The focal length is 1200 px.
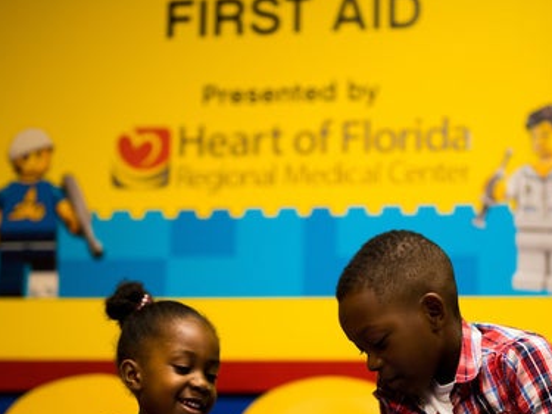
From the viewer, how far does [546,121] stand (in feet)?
11.4

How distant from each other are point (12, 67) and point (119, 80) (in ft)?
1.23

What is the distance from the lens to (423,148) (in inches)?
139

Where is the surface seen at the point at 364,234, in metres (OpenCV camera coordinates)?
(0.26, 0.08, 3.51)

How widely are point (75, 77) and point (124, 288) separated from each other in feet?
4.24

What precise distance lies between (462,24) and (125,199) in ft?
3.79

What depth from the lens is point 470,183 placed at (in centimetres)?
348

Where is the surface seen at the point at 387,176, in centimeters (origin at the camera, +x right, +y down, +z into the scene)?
(33, -9, 355)

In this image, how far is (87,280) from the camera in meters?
3.69

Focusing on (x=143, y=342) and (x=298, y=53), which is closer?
(x=143, y=342)

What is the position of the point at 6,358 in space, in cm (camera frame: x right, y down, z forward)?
(-83, 47, 370)

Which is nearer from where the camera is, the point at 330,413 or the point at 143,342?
the point at 143,342

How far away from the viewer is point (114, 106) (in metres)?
3.78

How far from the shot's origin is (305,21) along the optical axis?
371cm

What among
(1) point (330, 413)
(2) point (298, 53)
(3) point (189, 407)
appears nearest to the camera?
(3) point (189, 407)

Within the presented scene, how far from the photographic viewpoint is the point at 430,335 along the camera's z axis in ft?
6.76

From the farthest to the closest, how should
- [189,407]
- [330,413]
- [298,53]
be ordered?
[298,53], [330,413], [189,407]

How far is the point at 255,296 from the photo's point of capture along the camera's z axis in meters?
3.57

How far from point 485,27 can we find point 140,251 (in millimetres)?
1239

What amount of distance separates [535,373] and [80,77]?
219 centimetres

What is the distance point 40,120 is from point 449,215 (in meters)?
1.34

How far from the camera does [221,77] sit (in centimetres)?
374
